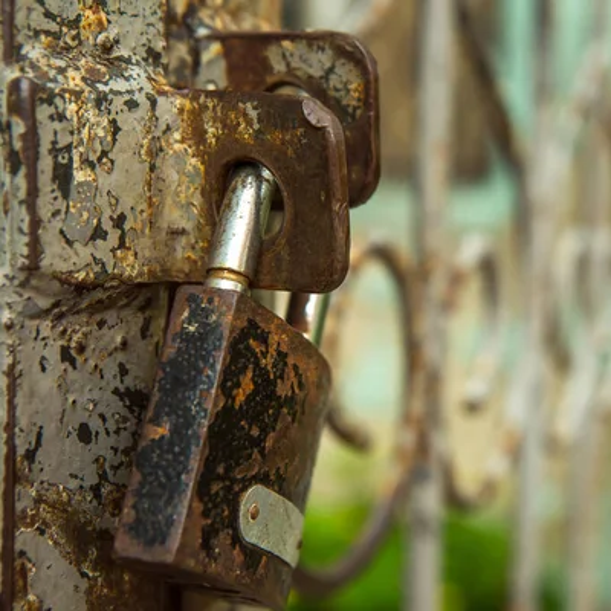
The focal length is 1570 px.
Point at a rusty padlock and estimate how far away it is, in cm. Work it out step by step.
Location: (228, 426)
Opposite edges: (213, 588), (252, 164)
Span in pixels = √((252 - 213)² + (588 - 164)²) = 426 px
Actual span ≈ 7.9 cm
Depth = focal length × actual span / span in pixels = 1570 × 7.9 / 426 = 29.1 cm
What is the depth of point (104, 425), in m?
0.300
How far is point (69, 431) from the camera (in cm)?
29.4
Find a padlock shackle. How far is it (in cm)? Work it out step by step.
Location: (240, 228)
Opposite edges: (225, 287), (257, 164)
Span in pixels = √((257 - 225)² + (287 - 164)²) = 127 px
Actual span ≈ 2.5 cm
Depth = focal length × actual span / span in pixels = 1570 × 2.5 / 127 = 30.9 cm
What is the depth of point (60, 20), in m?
0.290
